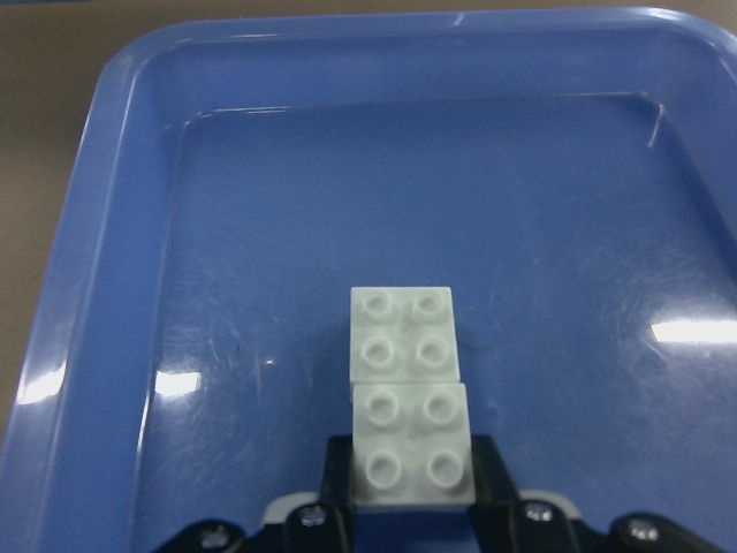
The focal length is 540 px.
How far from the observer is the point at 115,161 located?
184mm

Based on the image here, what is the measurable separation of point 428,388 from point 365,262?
0.207 ft

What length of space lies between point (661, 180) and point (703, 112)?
0.117 ft

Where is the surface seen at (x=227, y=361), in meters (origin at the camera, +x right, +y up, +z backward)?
(-0.047, -0.028, -0.177)

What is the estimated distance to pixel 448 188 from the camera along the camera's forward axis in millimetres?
218

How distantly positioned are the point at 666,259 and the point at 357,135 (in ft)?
0.437

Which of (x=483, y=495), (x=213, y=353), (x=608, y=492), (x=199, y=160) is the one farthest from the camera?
(x=199, y=160)

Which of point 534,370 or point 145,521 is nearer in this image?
point 145,521

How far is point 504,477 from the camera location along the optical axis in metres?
0.131

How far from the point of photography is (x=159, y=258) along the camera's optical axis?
19.6 cm

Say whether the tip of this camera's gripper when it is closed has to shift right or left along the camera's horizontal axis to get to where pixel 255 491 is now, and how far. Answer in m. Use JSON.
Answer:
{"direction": "left", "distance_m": 0.045}

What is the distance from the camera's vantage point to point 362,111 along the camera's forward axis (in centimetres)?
24.1

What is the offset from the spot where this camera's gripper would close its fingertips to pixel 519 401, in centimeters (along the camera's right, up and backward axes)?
(3.6, 1.8, -1.1)

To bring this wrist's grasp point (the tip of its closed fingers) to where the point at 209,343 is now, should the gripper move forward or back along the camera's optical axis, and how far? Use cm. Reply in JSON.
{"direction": "forward", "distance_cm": 2.0}

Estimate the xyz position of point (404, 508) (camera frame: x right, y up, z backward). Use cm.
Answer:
(0.9, -6.0, -13.9)

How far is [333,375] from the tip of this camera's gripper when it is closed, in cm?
3.8

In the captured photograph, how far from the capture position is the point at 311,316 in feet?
0.612

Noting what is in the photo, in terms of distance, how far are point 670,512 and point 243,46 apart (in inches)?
8.87

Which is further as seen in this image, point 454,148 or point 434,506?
point 454,148

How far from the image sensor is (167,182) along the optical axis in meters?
0.215

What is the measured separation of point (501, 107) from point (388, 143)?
0.057 m

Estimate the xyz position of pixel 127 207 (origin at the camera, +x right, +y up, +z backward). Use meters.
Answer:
(-0.084, 0.024, -0.185)

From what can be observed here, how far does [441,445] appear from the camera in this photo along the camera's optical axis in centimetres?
14.3

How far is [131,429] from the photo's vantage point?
0.530 ft

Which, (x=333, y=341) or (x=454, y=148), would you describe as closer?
(x=333, y=341)

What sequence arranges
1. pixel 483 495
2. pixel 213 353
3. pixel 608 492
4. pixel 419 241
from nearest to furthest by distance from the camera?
pixel 483 495 → pixel 608 492 → pixel 213 353 → pixel 419 241

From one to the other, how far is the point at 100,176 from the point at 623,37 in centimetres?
22.0
